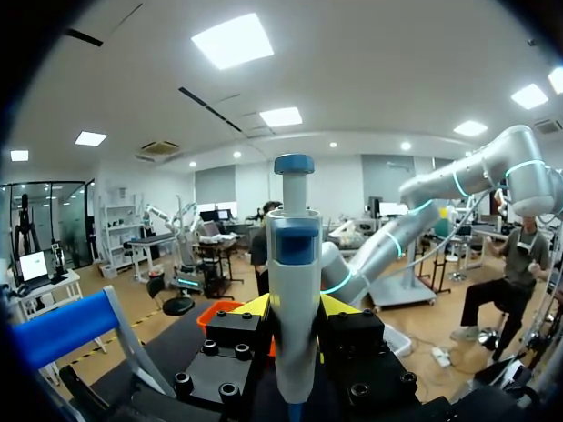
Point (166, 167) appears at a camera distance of 469cm.
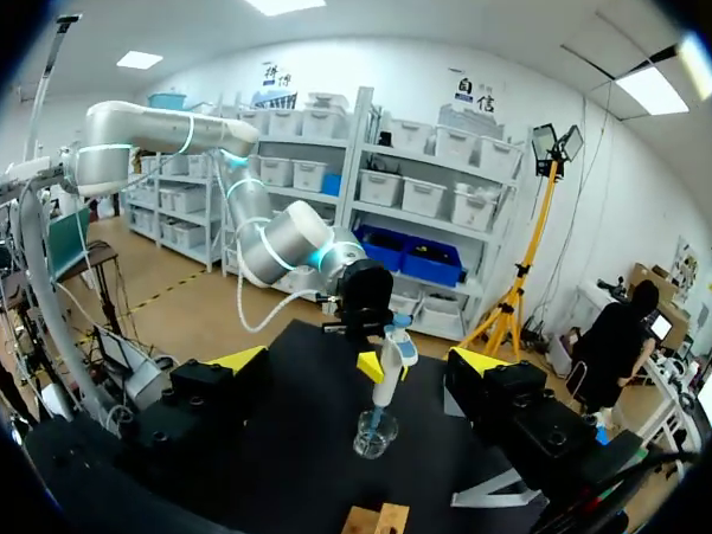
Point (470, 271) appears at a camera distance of 212cm.
